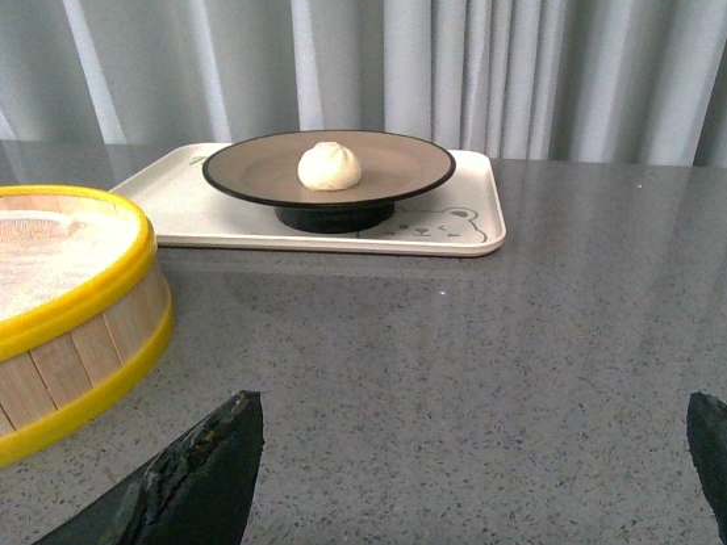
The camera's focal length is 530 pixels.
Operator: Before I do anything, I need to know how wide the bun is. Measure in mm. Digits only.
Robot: 57
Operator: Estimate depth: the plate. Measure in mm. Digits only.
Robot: 519
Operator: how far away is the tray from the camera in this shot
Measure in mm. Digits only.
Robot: 467
